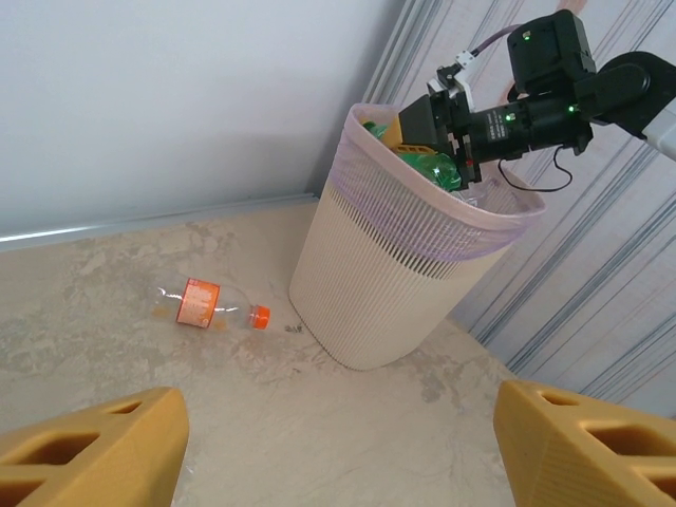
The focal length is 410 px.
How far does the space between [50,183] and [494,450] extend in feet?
2.469

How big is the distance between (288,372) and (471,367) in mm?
337

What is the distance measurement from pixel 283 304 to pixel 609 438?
0.585 meters

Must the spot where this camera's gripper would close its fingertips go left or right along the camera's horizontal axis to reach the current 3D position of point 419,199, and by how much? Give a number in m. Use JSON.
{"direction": "right", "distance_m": 0.089}

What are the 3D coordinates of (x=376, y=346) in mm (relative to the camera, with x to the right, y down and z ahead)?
(58, 131, 563)

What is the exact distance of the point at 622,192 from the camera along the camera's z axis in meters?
0.639

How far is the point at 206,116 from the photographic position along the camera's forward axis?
71.4cm

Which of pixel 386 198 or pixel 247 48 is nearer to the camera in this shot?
pixel 386 198

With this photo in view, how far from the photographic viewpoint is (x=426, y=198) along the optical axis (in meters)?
0.423

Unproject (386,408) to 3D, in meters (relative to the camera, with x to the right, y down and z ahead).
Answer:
(0.071, 0.215, 0.561)

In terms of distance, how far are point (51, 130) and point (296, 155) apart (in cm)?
48.7

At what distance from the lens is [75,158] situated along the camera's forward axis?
0.607 m

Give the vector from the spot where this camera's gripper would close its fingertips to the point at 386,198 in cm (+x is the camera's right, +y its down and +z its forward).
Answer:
(5.7, -9.3, 36.4)

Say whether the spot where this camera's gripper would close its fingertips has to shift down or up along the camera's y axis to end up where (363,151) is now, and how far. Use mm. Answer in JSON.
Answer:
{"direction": "up", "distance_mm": 147}

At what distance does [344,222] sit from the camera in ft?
1.692

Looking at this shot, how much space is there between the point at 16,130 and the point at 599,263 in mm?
886

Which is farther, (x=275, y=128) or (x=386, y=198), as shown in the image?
(x=275, y=128)

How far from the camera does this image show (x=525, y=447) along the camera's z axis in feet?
0.263

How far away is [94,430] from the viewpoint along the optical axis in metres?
0.071

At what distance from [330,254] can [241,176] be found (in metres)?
0.405

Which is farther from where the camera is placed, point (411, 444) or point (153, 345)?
point (411, 444)

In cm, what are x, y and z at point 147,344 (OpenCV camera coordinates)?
(-22.4, 11.3, 49.3)

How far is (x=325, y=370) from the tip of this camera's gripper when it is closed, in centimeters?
49.5

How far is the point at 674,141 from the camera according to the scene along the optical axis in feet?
1.136

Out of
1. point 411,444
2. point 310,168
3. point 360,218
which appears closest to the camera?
point 360,218

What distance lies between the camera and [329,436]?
1.615 feet

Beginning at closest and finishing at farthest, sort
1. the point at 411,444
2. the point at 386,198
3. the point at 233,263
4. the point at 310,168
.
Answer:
1. the point at 386,198
2. the point at 411,444
3. the point at 233,263
4. the point at 310,168
